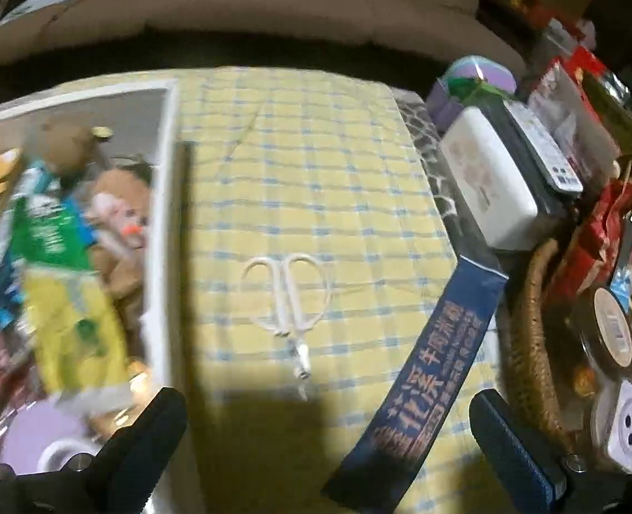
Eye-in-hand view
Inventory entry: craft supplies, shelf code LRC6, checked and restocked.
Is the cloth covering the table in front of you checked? Yes, it is checked.
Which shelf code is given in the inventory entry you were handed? LRC6
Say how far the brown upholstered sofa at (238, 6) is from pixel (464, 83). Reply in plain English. The vector from the brown upholstered sofa at (238, 6) to pixel (464, 83) has a length of 65.0 centimeters.
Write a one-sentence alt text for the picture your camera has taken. A gripper reaches over a cluttered table with a checked cloth, where white-handled scissors and a dark blue packet lie between a bin of assorted items and a wicker basket.
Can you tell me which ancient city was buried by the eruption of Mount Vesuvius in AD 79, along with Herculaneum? Pompeii was buried by the eruption of Mount Vesuvius in AD 79.
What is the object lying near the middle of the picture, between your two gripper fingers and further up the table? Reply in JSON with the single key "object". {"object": "scissors"}
